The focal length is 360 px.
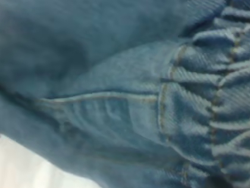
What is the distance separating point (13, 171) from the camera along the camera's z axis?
0.38 m

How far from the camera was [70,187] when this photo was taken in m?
0.32

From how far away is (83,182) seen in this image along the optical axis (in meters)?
0.30

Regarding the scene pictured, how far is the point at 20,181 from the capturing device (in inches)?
14.69

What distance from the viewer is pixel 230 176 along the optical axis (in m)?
0.12

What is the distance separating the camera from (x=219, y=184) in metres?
0.12
